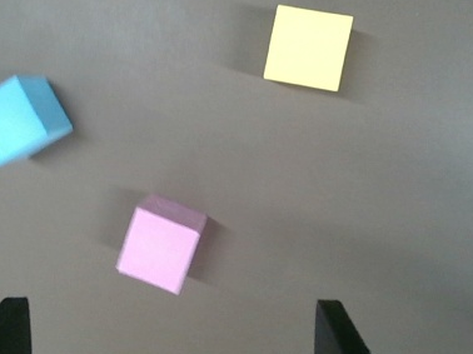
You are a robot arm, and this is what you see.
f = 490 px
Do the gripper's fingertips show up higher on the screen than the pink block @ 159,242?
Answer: No.
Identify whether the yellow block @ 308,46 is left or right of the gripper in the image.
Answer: right
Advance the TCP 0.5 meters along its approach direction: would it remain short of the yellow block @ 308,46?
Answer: No.
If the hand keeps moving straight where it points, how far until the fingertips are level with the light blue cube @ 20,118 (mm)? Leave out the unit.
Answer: 276
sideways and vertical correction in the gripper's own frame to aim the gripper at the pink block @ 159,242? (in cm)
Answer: 2.9 to the left and 4.8 down
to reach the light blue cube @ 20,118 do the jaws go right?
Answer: No.
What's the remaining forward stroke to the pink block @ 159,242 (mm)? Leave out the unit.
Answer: 265
